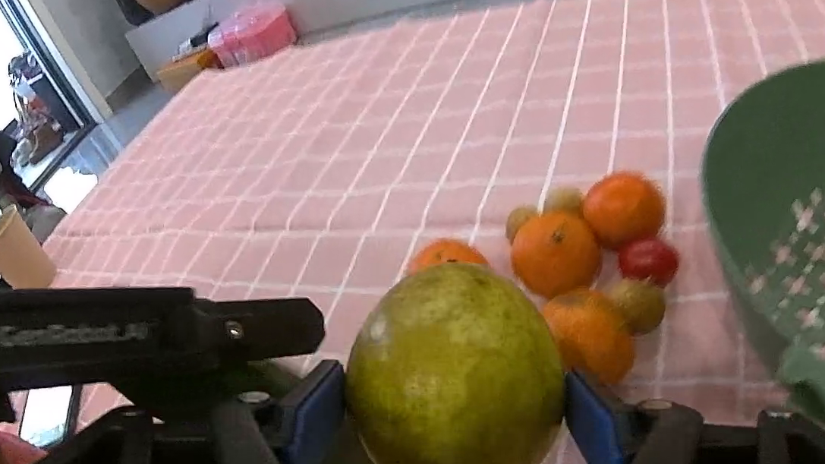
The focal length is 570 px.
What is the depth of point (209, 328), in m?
0.13
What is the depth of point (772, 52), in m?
0.38
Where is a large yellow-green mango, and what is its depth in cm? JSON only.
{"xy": [456, 389], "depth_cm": 11.5}
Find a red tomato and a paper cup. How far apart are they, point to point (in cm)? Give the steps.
Red tomato: pixel (648, 259), depth: about 26.1 cm
Paper cup: pixel (14, 251), depth: about 47.1 cm
Offset in the image plane: about 56.0 cm
Depth offset = 47.1 - 26.1 = 21.0 cm
Distance = sqrt(offset in the image plane^2 + depth offset^2) = sqrt(56.0^2 + 21.0^2) = 59.8 cm
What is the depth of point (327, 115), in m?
0.53
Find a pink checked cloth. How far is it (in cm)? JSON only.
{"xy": [428, 122], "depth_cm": 45.8}
